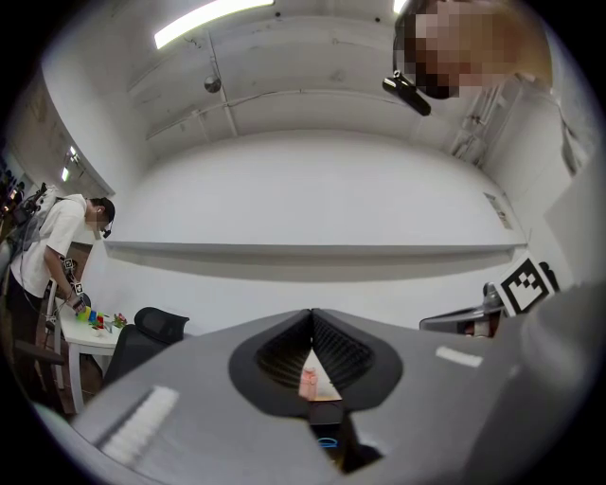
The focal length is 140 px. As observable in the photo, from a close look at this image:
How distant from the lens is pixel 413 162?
1.113 m

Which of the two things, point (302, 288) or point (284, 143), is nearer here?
point (302, 288)

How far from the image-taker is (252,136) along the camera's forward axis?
1440 mm

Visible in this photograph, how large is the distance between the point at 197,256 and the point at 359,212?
3.578 feet

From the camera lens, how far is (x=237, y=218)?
80.1 cm

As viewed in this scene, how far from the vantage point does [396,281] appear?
2.351 ft

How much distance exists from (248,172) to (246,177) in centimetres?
6.4

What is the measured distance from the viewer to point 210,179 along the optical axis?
1039mm

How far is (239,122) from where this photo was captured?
134.9cm

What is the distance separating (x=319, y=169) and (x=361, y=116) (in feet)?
3.504

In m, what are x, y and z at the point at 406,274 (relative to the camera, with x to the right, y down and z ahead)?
(0.608, 0.199, 0.731)

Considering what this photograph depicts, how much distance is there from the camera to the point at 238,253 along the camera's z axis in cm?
81.2

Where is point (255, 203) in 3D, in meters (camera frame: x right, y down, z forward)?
(-0.310, -0.238, 0.858)

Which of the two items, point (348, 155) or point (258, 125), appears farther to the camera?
point (258, 125)

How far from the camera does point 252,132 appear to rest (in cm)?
146.9

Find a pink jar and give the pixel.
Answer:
[309, 382]

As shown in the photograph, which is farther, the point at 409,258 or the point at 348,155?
the point at 348,155

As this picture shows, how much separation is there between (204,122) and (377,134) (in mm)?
2170
